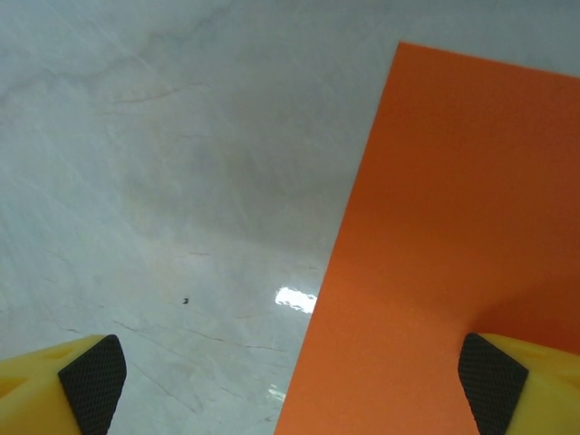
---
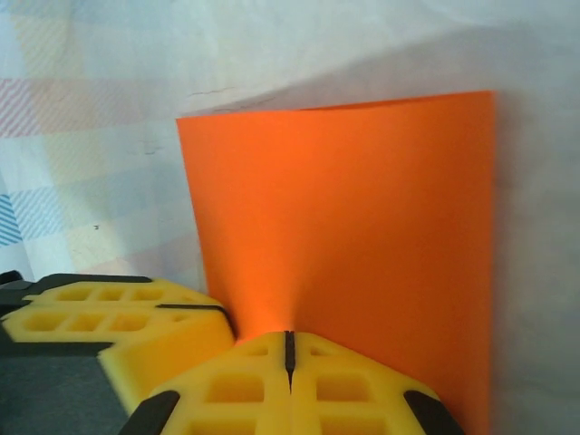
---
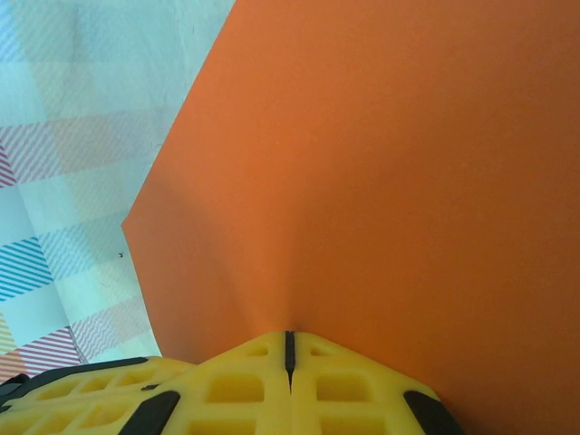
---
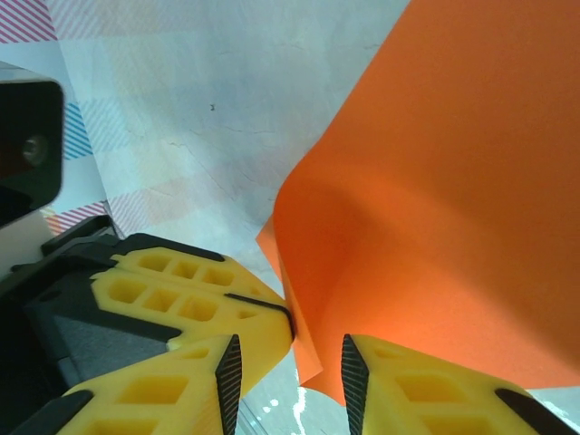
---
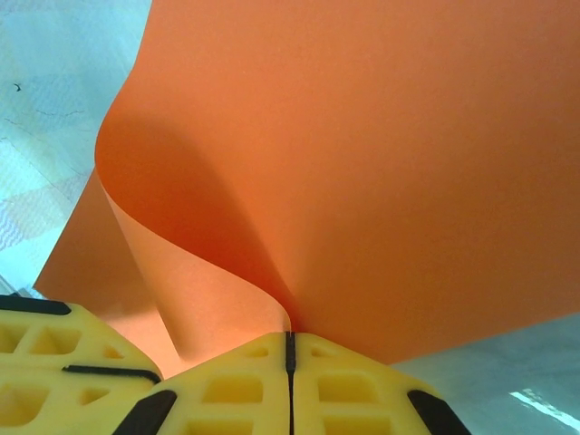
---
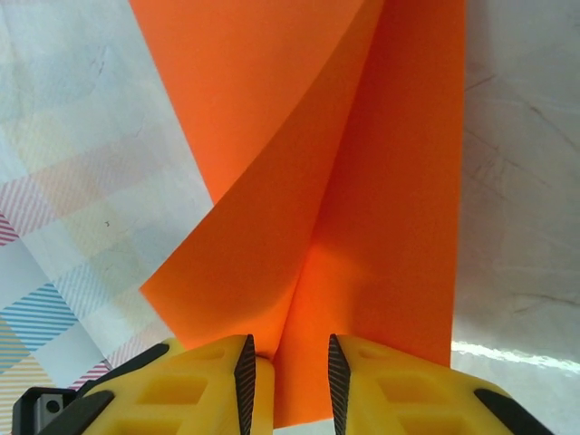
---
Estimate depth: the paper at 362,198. 8.1 centimeters
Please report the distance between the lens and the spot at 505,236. 7.3 centimeters
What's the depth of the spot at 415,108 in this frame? 6.8 centimeters
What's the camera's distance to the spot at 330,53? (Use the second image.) 6.7 centimeters
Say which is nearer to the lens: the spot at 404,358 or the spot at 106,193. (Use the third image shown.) the spot at 404,358
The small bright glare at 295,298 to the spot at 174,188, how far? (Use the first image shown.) 5.7 centimeters
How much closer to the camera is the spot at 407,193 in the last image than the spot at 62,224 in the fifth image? 11.8 centimeters
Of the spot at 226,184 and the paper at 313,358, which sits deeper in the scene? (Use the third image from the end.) the spot at 226,184
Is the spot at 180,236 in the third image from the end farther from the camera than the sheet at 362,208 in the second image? yes
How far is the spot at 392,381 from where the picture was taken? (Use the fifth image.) 6.6 centimeters
